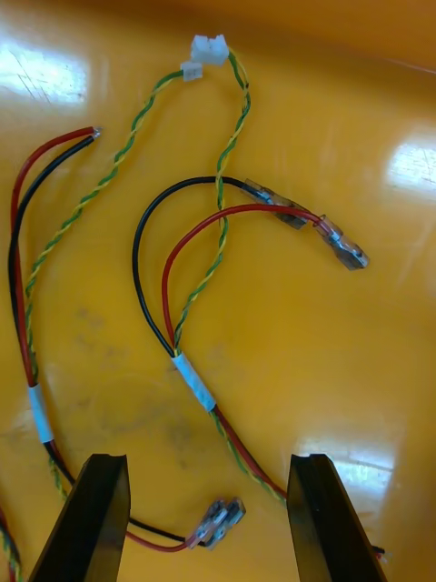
From where the picture was taken, the surface at (341, 450) is about 13.8 centimetres away.
From the lens, the surface at (406, 427) is about 13.5 centimetres away.
Between the surface at (401, 516) and the surface at (156, 26), the one that comes first in depth is the surface at (156, 26).
The distance between the lens and the surface at (84, 113) is 10.7 centimetres.
The surface at (84, 113) lies at a distance from the surface at (156, 26) of about 3.2 centimetres.
